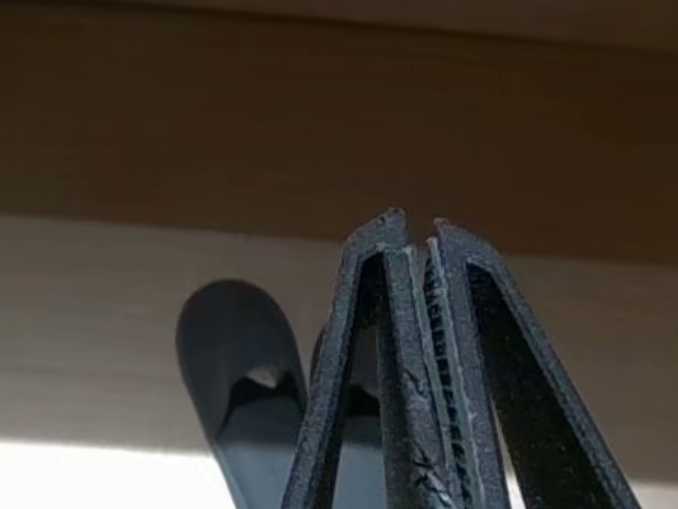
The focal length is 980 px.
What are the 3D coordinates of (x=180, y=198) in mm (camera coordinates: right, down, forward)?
(-171, -60, 1051)

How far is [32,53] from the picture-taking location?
1.195m

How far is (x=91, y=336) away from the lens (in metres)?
0.925

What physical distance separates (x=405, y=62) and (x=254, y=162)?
265mm

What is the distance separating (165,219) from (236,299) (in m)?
0.155

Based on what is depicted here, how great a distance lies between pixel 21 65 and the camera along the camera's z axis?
1.176 m

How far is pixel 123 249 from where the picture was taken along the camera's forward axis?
1.000 metres

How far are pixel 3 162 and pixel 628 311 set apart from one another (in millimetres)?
686

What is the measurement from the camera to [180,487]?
2.716ft

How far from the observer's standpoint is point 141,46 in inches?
48.02

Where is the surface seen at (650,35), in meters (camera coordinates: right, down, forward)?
(0.405, -0.285, 1.273)

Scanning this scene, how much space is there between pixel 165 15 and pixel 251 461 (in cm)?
66.2

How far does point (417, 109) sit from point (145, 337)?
1.484 ft

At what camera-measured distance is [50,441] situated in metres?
0.847

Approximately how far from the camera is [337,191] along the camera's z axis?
42.51 inches

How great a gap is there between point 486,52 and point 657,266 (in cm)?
38.6

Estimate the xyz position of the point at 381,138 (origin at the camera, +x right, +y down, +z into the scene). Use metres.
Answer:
(0.049, -0.135, 1.142)

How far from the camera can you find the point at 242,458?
83.6 centimetres
